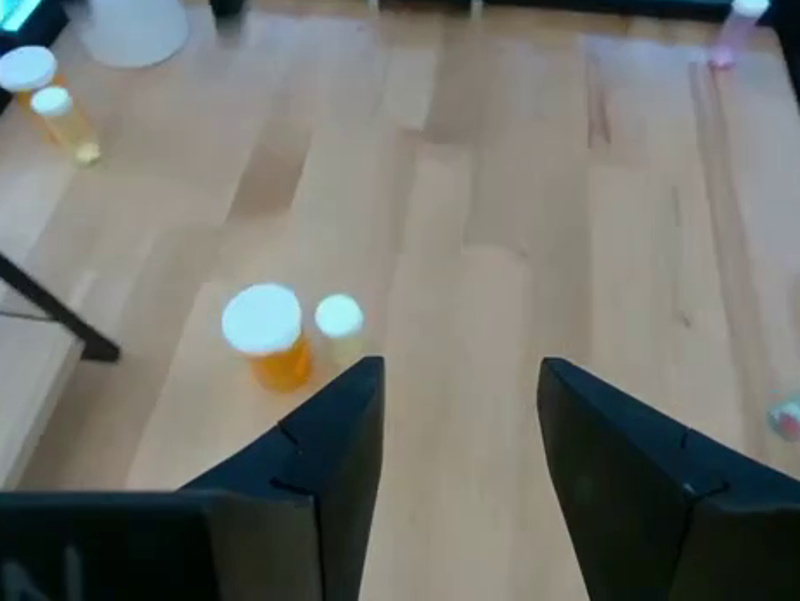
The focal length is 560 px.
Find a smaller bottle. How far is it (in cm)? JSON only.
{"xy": [52, 104], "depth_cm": 42.0}
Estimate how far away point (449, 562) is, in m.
0.316
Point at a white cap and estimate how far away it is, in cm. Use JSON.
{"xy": [260, 321], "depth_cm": 31.6}
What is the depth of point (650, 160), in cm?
46.8
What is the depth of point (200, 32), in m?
0.562
